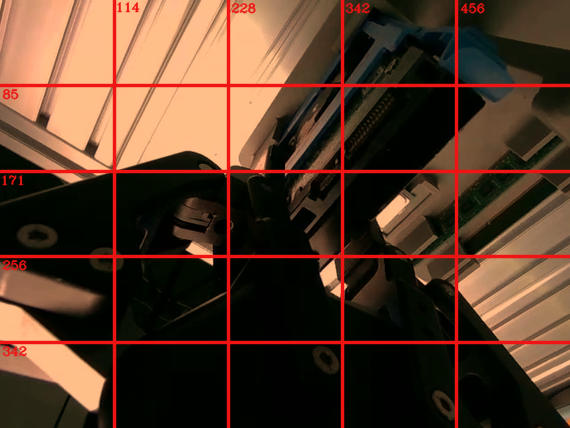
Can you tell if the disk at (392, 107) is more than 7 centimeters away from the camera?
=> yes
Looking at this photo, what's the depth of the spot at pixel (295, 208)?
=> 11.4 centimeters
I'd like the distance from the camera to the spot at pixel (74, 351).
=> 6.0 centimeters
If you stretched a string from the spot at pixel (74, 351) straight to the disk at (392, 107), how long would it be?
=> 9.1 centimeters
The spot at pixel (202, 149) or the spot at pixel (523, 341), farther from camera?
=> the spot at pixel (523, 341)
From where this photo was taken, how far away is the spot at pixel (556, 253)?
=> 29.9 centimeters
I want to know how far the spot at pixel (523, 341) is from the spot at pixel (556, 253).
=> 11.4 centimeters
